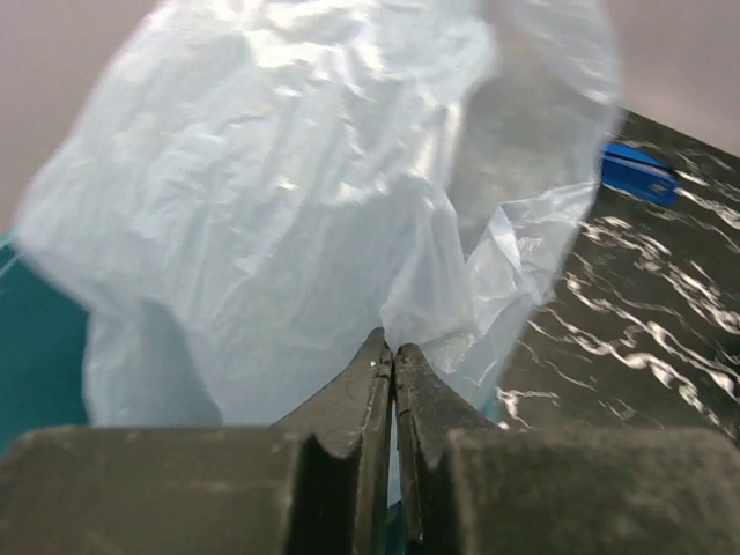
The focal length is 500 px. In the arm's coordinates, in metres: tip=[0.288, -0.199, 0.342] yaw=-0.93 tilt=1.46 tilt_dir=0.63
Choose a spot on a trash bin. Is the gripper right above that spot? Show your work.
Trash bin: at (2, 334)
Where the gripper would land: (392, 341)
Gap right in the image ~ -0.183 m
Gap up in the image ~ 0.041 m
Image right, in the arm's axes = (cos(yaw), sin(yaw)) = (cos(-0.93), sin(-0.93)) = (0.598, -0.802)
Image up, in the arm's axes = (-sin(yaw), cos(yaw)) = (0.802, 0.598)
Move = gap right * image right + gap up * image up = -0.183 * (0.598, -0.802) + 0.041 * (0.802, 0.598) = (-0.077, 0.171) m
Target = tip + move = (0.288, -0.199) + (-0.077, 0.171) = (0.211, -0.028) m
Length of the move = sqrt((-0.077)**2 + 0.171**2) = 0.188 m
Lined up (within 0.02 m)? 0.188 >= 0.02, so no
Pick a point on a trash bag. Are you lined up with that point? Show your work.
Trash bag: at (316, 182)
Where the gripper would land: (392, 341)
Gap right in the image ~ -0.025 m
Gap up in the image ~ 0.044 m
Image right, in the arm's axes = (cos(yaw), sin(yaw)) = (cos(-0.93), sin(-0.93)) = (0.598, -0.802)
Image up, in the arm's axes = (-sin(yaw), cos(yaw)) = (0.802, 0.598)
Move = gap right * image right + gap up * image up = -0.025 * (0.598, -0.802) + 0.044 * (0.802, 0.598) = (0.020, 0.046) m
Target = tip + move = (0.288, -0.199) + (0.020, 0.046) = (0.308, -0.153) m
Length of the move = sqrt(0.020**2 + 0.046**2) = 0.050 m
Lined up (within 0.02 m)? 0.050 >= 0.02, so no
